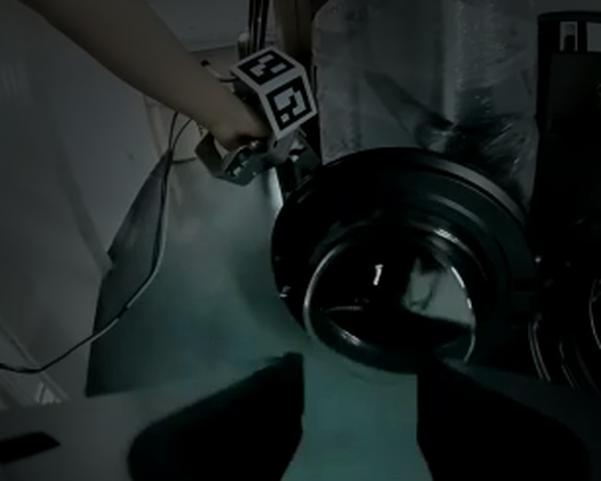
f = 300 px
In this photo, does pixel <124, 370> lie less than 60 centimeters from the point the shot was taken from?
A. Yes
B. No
B
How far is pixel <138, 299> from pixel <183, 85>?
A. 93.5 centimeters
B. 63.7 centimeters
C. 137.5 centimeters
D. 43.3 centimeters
C
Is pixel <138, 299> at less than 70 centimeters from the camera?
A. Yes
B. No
B
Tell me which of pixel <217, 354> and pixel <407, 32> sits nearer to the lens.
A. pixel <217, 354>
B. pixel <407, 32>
B
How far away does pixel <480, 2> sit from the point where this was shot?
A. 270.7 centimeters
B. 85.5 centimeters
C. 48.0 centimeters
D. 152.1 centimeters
C
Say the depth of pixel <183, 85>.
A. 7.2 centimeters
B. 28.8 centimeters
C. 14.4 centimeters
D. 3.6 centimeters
B
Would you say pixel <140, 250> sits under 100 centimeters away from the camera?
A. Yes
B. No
B
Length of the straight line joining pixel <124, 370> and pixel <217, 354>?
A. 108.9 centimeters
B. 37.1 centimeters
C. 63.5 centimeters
B
